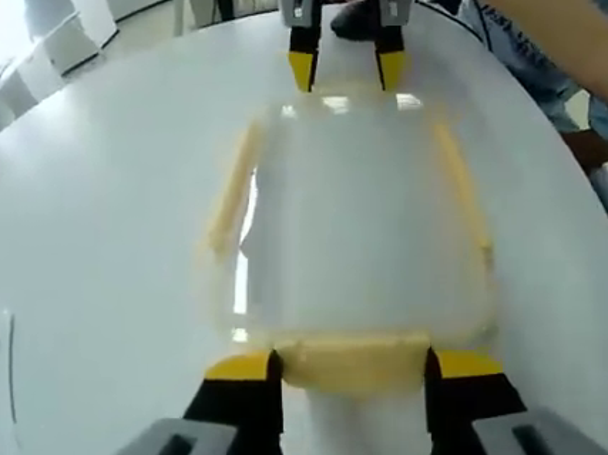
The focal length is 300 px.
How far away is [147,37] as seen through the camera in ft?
7.89

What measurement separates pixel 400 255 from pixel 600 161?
1.907 ft

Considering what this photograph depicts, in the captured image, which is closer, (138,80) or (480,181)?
(480,181)

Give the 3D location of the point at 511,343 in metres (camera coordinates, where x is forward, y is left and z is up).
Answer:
(0.131, -0.114, -0.069)

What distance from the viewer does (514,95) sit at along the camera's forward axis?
22.5 cm

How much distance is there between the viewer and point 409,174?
0.20m

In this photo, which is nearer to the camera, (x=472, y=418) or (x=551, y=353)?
(x=472, y=418)

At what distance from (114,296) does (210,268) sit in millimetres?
84

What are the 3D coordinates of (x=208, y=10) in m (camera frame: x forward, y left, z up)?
(1.947, 0.878, 1.772)

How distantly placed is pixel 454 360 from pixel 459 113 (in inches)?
8.45

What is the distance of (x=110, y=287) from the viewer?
189 millimetres

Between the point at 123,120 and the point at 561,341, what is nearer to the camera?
the point at 561,341

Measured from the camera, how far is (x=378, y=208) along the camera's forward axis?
0.19 metres

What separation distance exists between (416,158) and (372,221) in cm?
6.3

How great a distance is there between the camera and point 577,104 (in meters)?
0.98

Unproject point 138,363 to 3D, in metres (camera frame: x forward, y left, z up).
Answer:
(0.160, 0.110, -0.088)

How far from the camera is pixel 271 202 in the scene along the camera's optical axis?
7.95 inches

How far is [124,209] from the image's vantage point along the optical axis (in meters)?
0.22

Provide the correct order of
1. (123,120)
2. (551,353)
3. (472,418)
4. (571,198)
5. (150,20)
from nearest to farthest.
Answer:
1. (472,418)
2. (551,353)
3. (571,198)
4. (123,120)
5. (150,20)

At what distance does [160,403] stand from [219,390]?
0.11 m

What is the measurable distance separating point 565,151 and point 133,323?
373 mm

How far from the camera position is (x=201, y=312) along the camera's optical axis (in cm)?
17.2

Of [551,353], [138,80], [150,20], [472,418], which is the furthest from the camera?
[150,20]
